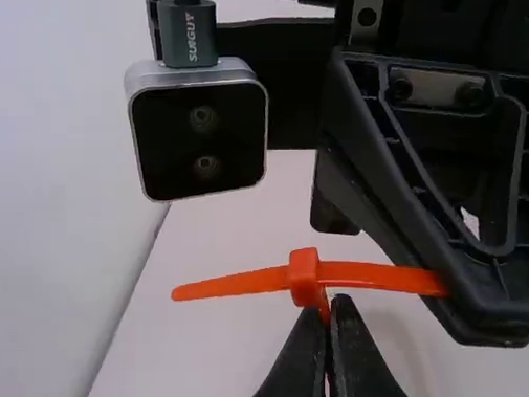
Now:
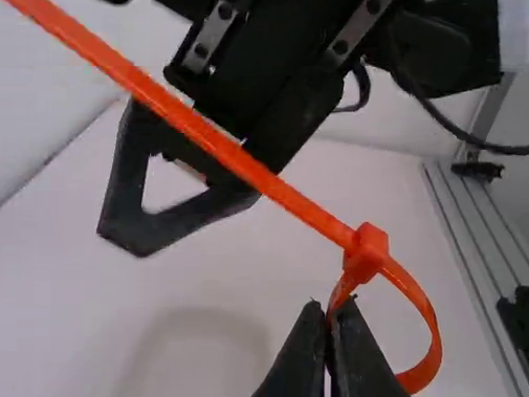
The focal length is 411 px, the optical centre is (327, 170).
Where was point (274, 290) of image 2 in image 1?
hidden
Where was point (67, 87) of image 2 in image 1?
hidden
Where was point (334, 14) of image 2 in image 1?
moved
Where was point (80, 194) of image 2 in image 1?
[194, 253]
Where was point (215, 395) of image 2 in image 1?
hidden
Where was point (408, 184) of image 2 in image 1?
hidden
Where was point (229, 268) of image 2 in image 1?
hidden
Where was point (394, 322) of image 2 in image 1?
hidden
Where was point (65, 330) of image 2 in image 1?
[229, 368]
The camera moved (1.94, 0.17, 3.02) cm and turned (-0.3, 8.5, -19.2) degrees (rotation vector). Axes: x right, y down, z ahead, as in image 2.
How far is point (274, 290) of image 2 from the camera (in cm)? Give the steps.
Match in image 1: hidden, so can't triangulate
Depth by eye ≈ 53.1 cm
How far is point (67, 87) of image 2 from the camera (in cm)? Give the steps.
Match in image 1: hidden, so can't triangulate
Depth by eye ≈ 70.1 cm
